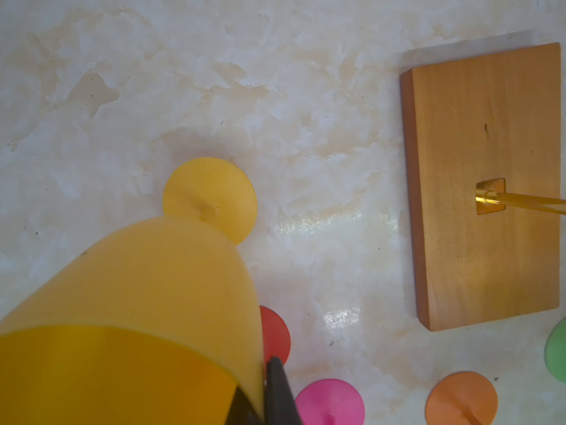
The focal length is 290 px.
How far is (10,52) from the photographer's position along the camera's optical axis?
21.0 centimetres

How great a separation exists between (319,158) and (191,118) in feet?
0.37

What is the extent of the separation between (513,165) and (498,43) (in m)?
0.10

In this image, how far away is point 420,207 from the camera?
250 mm

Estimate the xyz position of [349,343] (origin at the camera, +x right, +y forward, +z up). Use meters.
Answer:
(0.063, 0.283, -0.119)

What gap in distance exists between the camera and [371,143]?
256mm

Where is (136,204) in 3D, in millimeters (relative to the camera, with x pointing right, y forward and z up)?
(-128, 239, 7)

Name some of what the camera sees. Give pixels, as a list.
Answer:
- yellow glass (136, 292)

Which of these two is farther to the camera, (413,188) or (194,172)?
(413,188)

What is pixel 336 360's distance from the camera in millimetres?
285

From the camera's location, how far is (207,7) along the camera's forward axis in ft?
0.73

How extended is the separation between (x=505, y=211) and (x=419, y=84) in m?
0.13

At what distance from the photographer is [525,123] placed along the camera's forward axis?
0.814 ft

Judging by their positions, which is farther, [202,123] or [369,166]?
[369,166]

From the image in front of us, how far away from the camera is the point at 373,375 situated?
29.2cm

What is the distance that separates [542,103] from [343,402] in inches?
11.87

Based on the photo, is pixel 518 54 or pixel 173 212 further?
pixel 518 54

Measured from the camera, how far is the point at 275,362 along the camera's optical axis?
0.292 feet
